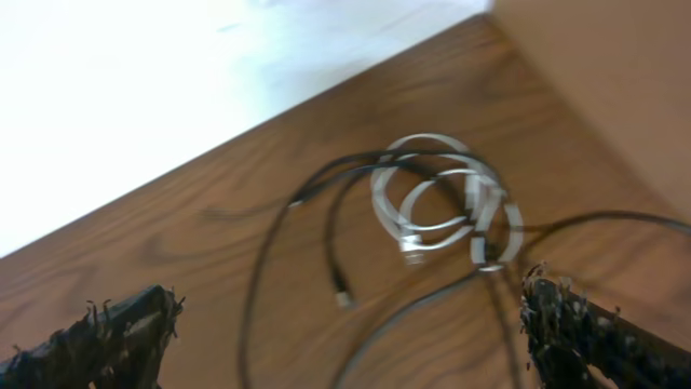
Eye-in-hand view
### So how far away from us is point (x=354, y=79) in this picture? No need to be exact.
around 40 centimeters

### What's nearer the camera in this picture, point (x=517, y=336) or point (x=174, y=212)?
point (x=517, y=336)

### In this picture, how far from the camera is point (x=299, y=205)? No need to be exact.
around 36 centimeters

